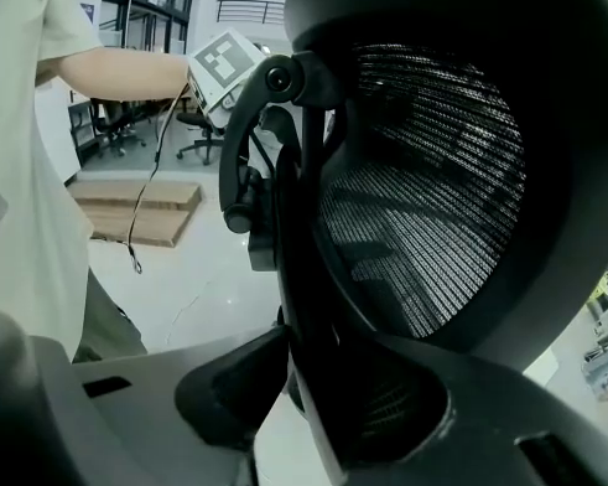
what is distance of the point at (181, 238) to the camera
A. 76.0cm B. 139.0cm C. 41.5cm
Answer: B.
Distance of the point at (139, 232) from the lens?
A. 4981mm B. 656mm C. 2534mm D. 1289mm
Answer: D.
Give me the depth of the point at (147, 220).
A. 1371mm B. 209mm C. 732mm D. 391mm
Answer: A.
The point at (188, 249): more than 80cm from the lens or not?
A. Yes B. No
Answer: A.
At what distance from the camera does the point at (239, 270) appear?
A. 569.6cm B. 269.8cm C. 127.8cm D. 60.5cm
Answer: C.
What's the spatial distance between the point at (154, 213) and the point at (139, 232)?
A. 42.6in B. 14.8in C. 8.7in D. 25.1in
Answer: C.
